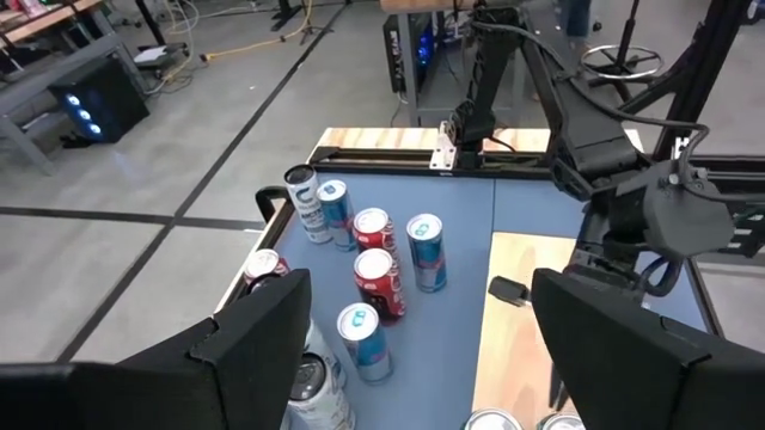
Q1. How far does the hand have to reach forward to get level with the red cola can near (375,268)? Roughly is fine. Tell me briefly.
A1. 40 cm ahead.

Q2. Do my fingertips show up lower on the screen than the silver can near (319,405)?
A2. No.

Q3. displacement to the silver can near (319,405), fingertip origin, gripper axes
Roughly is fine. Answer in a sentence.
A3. You'd move 8 cm to the left, 27 cm down and 21 cm forward.

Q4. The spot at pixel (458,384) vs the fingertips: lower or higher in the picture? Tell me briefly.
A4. In the picture, the spot at pixel (458,384) appears lower than the fingertips.

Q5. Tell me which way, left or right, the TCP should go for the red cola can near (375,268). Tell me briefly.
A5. left

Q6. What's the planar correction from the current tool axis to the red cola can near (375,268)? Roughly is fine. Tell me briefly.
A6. Go 3 cm to the left and 20 cm down.

